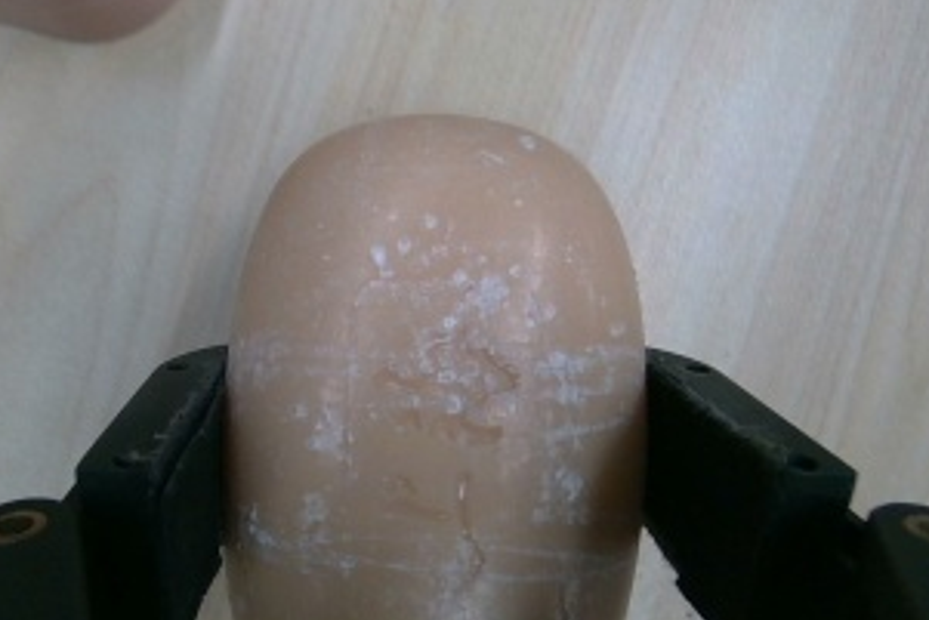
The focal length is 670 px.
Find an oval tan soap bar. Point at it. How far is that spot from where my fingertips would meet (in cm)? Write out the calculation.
Where the fingertips would meet: pixel (427, 396), depth ≈ 11.4 cm
Oval tan soap bar: pixel (436, 476), depth ≈ 7.3 cm
Forward = object depth - fingertip depth = 7.3 - 11.4 = -4.1 cm
Right of the fingertips ≈ -0.2 cm
Down from the fingertips ≈ 0.6 cm
Distance = √(forward² + right² + down²) = √((-4.1)² + (-0.2)² + 0.6²) = 4.1 cm
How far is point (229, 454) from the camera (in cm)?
8.2
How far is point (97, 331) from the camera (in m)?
0.13
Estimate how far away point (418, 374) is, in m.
0.07
